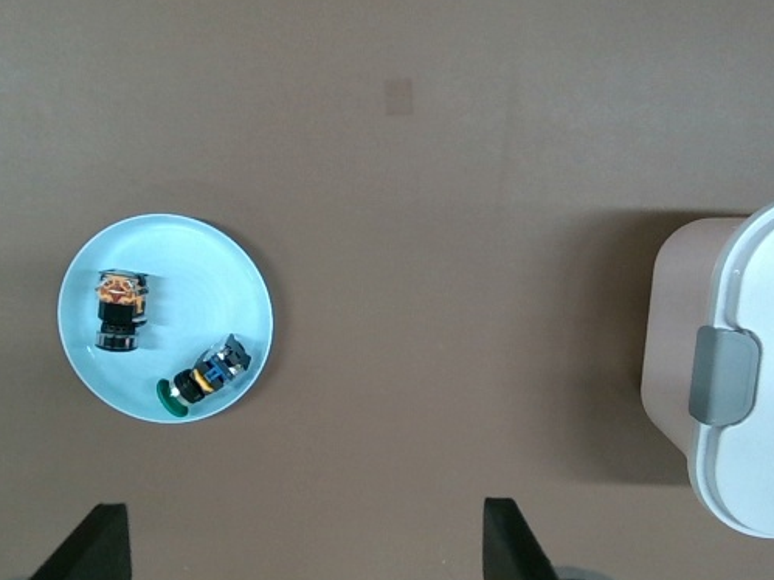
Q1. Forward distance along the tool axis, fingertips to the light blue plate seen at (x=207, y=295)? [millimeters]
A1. 369 mm

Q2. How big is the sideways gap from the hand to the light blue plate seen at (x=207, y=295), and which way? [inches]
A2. 4.5 in left

